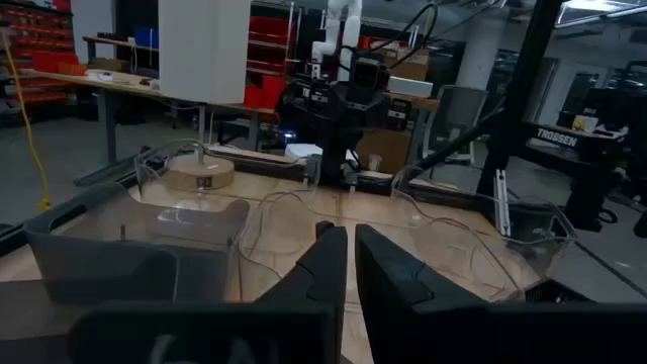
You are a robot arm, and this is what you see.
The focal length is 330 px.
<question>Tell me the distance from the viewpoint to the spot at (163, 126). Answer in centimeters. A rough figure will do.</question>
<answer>377 centimeters or so.</answer>
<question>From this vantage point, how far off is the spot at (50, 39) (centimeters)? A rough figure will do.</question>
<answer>Close to 338 centimeters.</answer>
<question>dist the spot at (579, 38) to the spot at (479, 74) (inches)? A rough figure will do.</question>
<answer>Somewhere around 55 inches.</answer>
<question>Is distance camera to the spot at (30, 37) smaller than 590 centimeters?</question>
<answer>yes</answer>
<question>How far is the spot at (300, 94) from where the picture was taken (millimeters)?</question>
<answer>Close to 604 millimeters.</answer>
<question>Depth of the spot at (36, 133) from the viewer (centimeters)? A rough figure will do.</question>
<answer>That's 315 centimeters.</answer>
